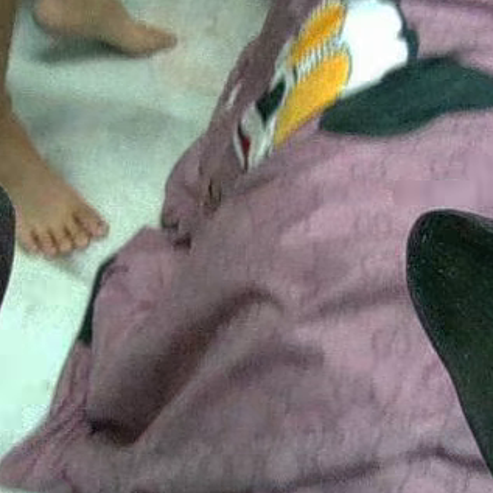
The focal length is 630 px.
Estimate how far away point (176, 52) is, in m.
1.033
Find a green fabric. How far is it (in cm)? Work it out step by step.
Location: (431, 87)
Edge pixels: (320, 119), (492, 76)
Size in pixels = sqrt((492 - 320)**2 + (119 - 76)**2) = 177 px
Physical size ~ 9.7 cm
Distance from the camera = focal length * physical size / size in pixels = 630 * 9.7 / 177 = 34.5 cm
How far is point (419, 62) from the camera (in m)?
0.370
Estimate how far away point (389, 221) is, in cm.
27.5
